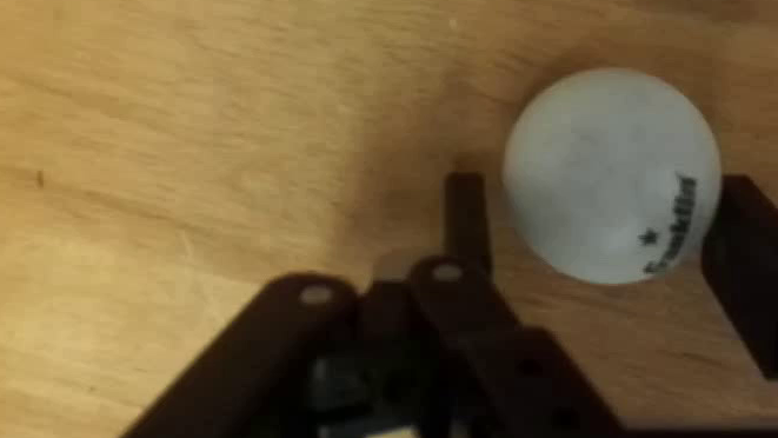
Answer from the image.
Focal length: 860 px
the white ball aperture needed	0.039 metres
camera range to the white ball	0.153 metres
